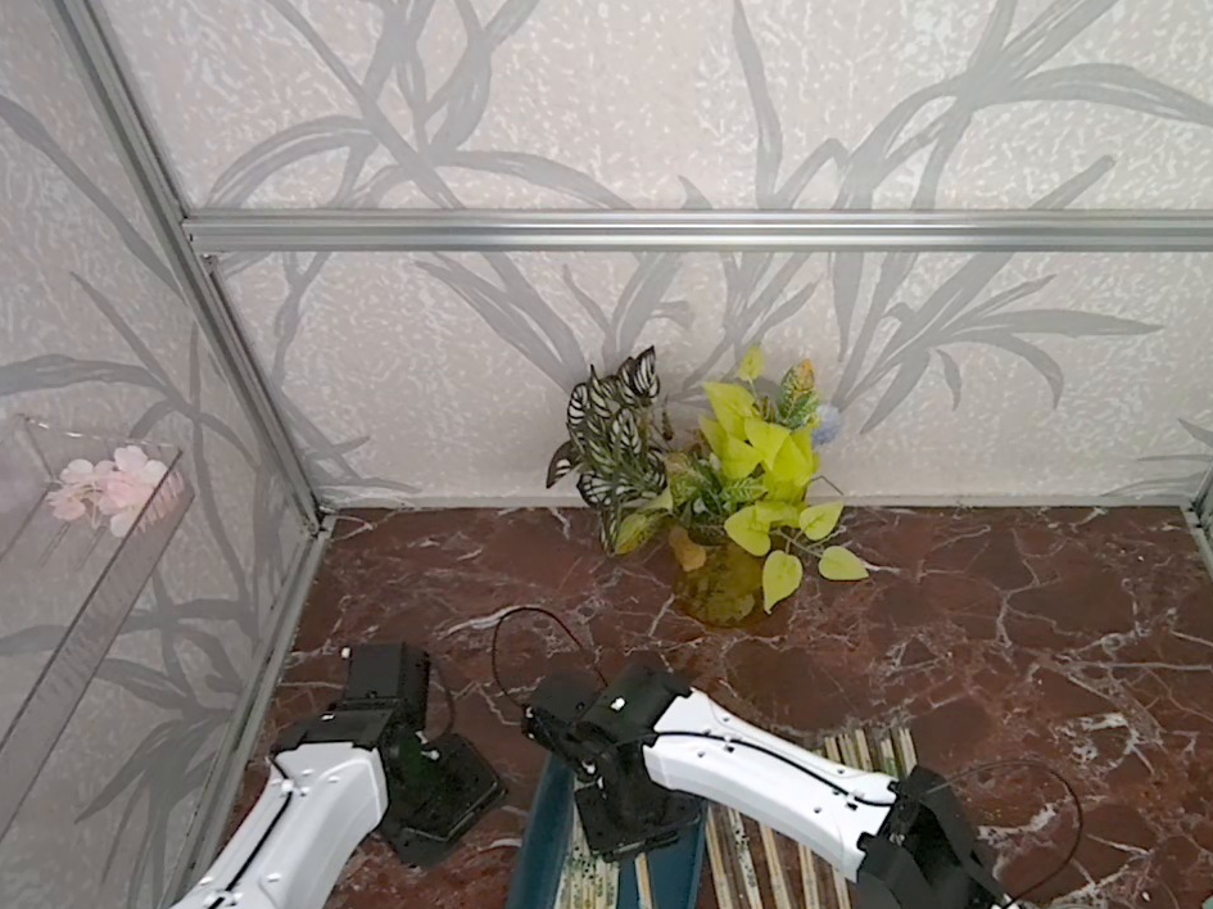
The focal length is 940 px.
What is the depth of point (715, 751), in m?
0.670
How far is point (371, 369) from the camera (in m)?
1.108
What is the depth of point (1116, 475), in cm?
125.1
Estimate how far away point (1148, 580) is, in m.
1.154
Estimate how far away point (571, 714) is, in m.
0.767
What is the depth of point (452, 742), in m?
0.812
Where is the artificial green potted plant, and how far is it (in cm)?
(731, 500), 92.9 cm
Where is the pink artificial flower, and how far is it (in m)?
(132, 493), 0.770 m
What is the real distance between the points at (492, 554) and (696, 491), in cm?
35.8
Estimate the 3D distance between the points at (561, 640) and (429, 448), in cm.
32.3
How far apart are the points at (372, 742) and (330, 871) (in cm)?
8.9
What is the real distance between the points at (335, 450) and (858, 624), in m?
0.691
